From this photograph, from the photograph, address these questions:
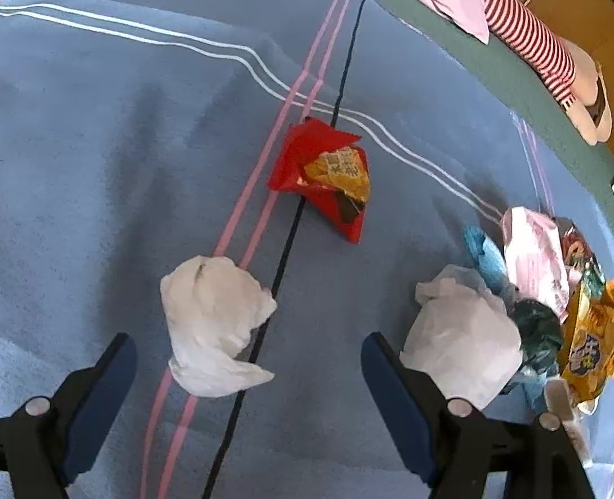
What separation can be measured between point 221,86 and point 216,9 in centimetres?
10.8

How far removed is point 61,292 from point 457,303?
7.54 inches

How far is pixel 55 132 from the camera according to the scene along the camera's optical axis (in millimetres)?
146

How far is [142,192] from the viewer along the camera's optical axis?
0.155 metres

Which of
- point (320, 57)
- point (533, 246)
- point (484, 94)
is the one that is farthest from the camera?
point (484, 94)

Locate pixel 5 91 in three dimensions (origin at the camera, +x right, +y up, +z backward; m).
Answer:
(-0.185, 0.103, -0.139)

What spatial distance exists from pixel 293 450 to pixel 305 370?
0.132 ft

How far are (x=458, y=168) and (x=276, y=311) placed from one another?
0.737 feet

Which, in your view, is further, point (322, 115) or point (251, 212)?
point (322, 115)

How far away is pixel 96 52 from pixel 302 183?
174mm

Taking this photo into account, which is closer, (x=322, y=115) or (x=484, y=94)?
(x=322, y=115)

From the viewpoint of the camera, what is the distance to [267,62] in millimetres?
230

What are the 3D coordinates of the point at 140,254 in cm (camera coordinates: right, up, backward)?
(-7.5, -0.2, -14.5)

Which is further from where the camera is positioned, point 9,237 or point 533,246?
point 533,246

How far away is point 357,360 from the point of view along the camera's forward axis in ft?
0.580

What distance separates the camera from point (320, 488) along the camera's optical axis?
14.2 cm

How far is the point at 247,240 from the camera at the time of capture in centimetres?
17.4

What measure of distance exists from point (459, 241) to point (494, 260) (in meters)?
0.043

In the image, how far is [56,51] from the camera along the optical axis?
0.538ft

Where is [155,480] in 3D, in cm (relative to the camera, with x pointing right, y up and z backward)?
(-6.0, -9.9, -11.2)

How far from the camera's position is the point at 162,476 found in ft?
0.378

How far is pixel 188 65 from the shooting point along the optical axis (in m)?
0.198

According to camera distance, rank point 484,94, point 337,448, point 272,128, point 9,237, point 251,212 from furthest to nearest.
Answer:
point 484,94 > point 272,128 > point 251,212 > point 337,448 > point 9,237
